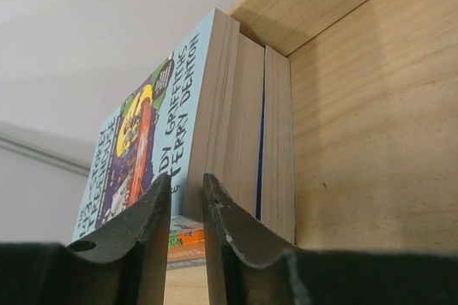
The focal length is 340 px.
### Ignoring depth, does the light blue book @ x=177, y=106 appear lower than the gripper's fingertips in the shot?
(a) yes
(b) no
b

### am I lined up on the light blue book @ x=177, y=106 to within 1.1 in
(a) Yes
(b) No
a

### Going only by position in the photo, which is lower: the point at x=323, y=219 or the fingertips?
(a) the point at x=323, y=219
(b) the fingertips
a

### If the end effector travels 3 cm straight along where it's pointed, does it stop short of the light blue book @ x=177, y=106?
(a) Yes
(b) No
a

